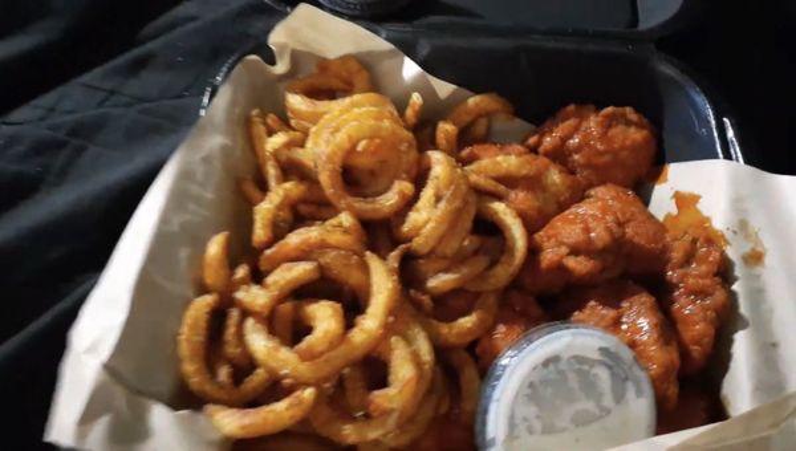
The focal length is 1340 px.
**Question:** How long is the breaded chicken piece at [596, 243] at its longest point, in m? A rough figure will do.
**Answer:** 0.06 m.

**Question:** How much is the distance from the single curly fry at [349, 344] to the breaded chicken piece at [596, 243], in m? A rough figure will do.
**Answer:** It's about 0.11 m.

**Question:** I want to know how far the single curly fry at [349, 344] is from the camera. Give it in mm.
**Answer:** About 478 mm from the camera.

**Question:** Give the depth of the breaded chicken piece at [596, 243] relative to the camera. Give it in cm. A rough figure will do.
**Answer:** It's about 52 cm away.

